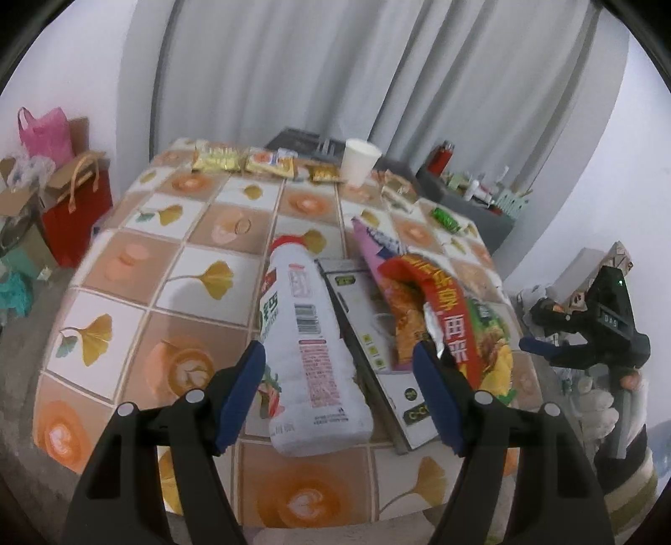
With pixel column 192, row 310 set to zero depth, pixel column 401, row 191 sits at 11.4 inches.
With pixel column 378, row 206 set to zero depth, pixel column 441, row 201 sits at 21.4 inches.
With pixel column 355, row 260 set to zero depth, pixel column 277, row 158 sits at 6.9 inches.
The estimated depth of pixel column 405, row 237 from the camera is 17.2 inches.
